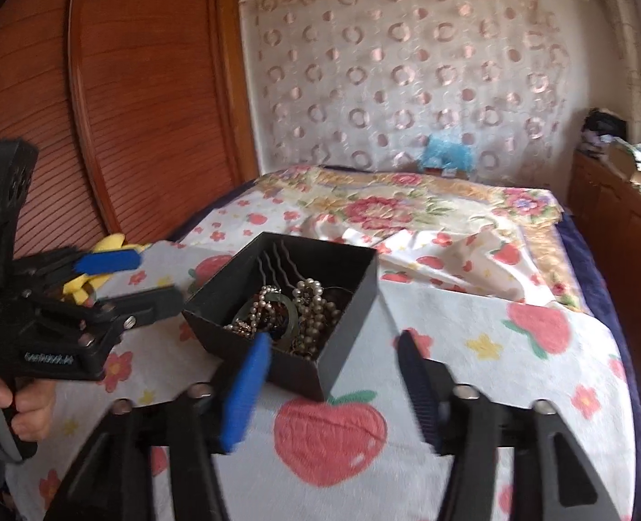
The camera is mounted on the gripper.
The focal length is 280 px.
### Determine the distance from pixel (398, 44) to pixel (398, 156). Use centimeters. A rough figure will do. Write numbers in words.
Eighty-four centimetres.

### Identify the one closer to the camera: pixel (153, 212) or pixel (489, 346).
Pixel (489, 346).

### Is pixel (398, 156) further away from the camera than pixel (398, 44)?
Yes.

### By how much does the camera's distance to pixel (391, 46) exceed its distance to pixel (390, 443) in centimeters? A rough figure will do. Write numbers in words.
One hundred twenty-eight centimetres.

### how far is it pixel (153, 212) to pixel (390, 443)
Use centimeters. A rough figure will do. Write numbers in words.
One hundred seven centimetres.

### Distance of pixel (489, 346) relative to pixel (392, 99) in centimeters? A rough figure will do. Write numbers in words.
One hundred ninety-two centimetres.

